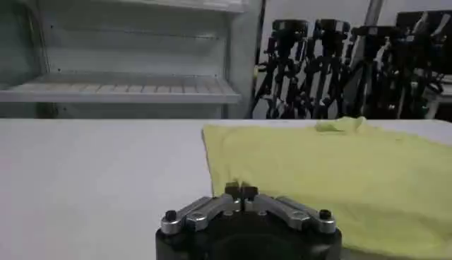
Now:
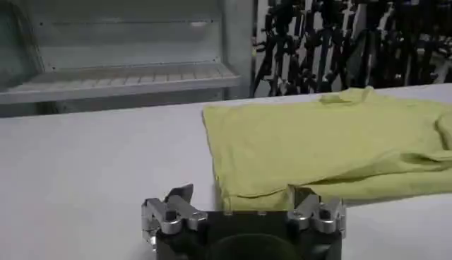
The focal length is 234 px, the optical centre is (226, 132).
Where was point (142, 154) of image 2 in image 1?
[142, 167]
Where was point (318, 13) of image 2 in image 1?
[319, 41]
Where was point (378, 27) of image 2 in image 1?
[375, 59]
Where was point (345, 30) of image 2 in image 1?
[344, 58]
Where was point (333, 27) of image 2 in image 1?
[333, 55]
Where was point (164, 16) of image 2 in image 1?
[171, 30]
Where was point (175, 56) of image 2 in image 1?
[179, 69]
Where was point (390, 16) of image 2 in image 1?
[386, 49]
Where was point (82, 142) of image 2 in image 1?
[85, 150]
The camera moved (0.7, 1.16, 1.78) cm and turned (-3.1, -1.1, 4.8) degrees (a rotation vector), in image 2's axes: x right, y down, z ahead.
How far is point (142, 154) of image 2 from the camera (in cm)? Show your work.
In image 1: (142, 167)
Lens distortion: small
Corrected for the turn = (142, 167) rotated by (3.1, 1.1, -4.8) degrees = (150, 161)
Shift in x = 150 − 142 = 8 px, too small to triangulate
Depth ≈ 33.2 cm
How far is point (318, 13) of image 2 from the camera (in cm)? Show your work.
In image 1: (319, 41)
Lens distortion: small
Corrected for the turn = (319, 41) rotated by (3.1, 1.1, -4.8) degrees = (318, 17)
Shift in y = 17 − 13 = 4 px, too small to triangulate
Depth ≈ 119.3 cm
